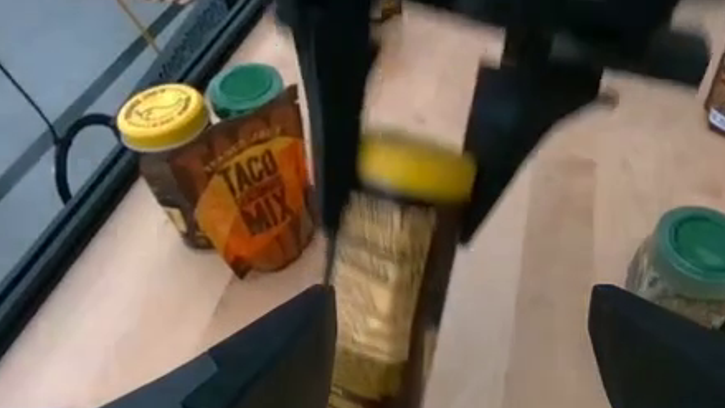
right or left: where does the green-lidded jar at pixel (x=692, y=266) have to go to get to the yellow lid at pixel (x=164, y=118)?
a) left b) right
a
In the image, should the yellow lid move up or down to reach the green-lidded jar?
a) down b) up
a
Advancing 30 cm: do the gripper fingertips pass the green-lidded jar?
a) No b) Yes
b
